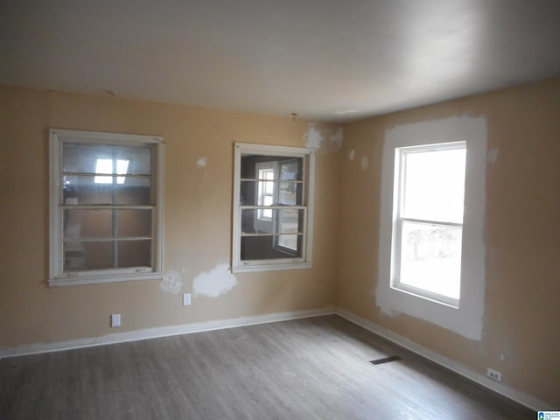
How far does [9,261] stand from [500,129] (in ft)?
14.6

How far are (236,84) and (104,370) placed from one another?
2.73m

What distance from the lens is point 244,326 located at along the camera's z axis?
4.77 meters

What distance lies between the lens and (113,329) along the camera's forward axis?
417 centimetres

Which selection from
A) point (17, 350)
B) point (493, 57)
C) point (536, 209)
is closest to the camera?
point (493, 57)

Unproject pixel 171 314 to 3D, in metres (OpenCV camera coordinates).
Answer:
(-1.18, 1.14, 4.45)

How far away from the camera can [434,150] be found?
4078 millimetres

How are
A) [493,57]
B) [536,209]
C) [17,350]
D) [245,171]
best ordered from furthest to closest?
1. [245,171]
2. [17,350]
3. [536,209]
4. [493,57]

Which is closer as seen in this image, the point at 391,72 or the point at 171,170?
the point at 391,72

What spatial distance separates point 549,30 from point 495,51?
1.22 ft

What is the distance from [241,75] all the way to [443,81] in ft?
5.14

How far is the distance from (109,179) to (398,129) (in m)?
3.08

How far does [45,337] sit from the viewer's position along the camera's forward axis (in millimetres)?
3893

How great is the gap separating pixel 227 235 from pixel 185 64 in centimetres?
223

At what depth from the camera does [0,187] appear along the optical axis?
12.1ft

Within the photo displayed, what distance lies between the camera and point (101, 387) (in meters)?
3.27

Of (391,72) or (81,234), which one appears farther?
(81,234)

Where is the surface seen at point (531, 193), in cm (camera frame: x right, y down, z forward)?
(192, -12, 312)

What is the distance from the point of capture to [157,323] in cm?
438

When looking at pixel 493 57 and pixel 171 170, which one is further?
pixel 171 170

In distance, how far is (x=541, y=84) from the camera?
3061 mm

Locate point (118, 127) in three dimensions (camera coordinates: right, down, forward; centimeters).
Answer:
(-162, -83, 410)

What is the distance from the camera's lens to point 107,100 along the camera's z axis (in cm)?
404
